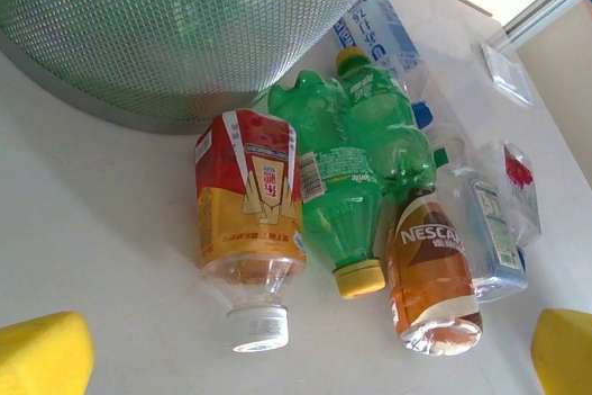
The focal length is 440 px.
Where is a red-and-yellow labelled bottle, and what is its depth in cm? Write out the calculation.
Position in the image: (249, 209)
Opposite edges: (245, 109), (256, 351)
Span in the image = √((256 - 245)² + (351 - 109)²) = 242 px
True span ≈ 13.5 cm
Distance = focal length × true span / span in the image = 440 × 13.5 / 242 = 24.5 cm
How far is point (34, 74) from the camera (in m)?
0.26
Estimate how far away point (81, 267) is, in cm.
22.4
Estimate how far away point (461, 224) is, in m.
0.35
